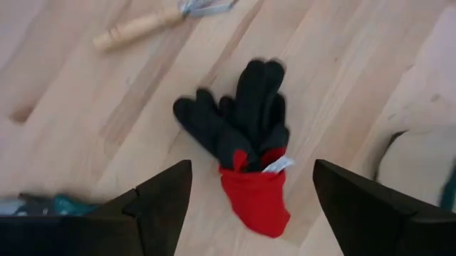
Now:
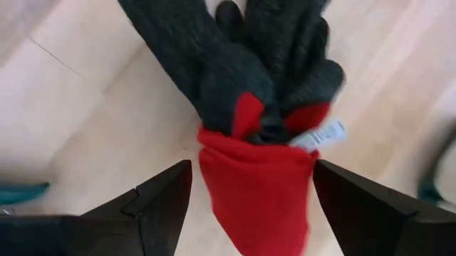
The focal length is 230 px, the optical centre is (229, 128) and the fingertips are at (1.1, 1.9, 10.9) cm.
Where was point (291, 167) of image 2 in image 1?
[266, 182]
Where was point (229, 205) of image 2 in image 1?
[239, 203]
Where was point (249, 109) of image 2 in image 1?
[240, 156]
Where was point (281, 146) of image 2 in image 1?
[259, 172]
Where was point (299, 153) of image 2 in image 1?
[270, 175]
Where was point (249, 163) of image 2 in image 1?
[246, 182]
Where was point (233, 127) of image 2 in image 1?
[234, 166]
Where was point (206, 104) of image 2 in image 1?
[220, 157]
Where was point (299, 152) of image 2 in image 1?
[269, 174]
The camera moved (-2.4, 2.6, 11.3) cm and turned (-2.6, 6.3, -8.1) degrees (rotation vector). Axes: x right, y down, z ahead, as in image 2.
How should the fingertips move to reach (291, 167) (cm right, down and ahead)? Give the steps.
Match in image 1: (266, 182)
Lens distortion: small
Without the rotation = (266, 182) rotated by (2.6, -6.3, 8.1) degrees = (233, 173)
Disparity in x = 233 − 291 = -58 px
Pixels from centre = 233 − 229 = 4 px
Depth = (focal length × move right − pixels from centre × move ahead) / disparity = (230 × (-2.4) − 4 × 11.3) / (-58) = (-552 − 45.2) / (-58) = -597.2 / (-58) = 10.3 cm
Right of the camera = (x − centre x) × depth / focal length = (291 − 229) × 10.3 / 230 = 2.8 cm
Down from the camera = (y − centre y) × depth / focal length = (167 − 128) × 10.3 / 230 = 1.7 cm
From the fingertips = (right, down, depth) − fingertips = (2.8, 1.7, 10.3) − (1.1, 1.9, 10.9) = (1.7, -0.2, -0.6) cm
Is that point where the fingertips would close? yes
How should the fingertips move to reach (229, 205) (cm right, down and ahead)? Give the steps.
Match in image 1: (239, 203)
Lens distortion: small
Without the rotation = (239, 203) rotated by (2.6, -6.3, 8.1) degrees = (204, 191)
Disparity in x = 204 − 229 = -25 px
Pixels from centre = 204 − 229 = -25 px
Depth = (focal length × move right − pixels from centre × move ahead) / disparity = (230 × (-2.4) − (-25) × 11.3) / (-25) = (-552 − (-282.5)) / (-25) = -269.5 / (-25) = 10.8 cm
Right of the camera = (x − centre x) × depth / focal length = (229 − 229) × 10.8 / 230 = 0.0 cm
Down from the camera = (y − centre y) × depth / focal length = (205 − 128) × 10.8 / 230 = 3.6 cm
From the fingertips = (right, down, depth) − fingertips = (0.0, 3.6, 10.8) − (1.1, 1.9, 10.9) = (-1.1, 1.7, -0.1) cm
Is that point where the fingertips would close? maybe
